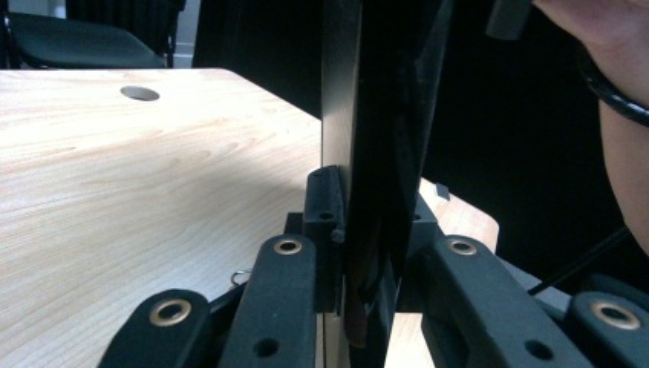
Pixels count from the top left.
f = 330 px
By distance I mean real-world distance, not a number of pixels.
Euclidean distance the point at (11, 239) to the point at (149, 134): 19.2cm
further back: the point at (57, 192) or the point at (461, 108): the point at (461, 108)
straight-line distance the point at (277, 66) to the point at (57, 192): 117.3cm
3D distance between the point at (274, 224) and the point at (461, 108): 95.4cm
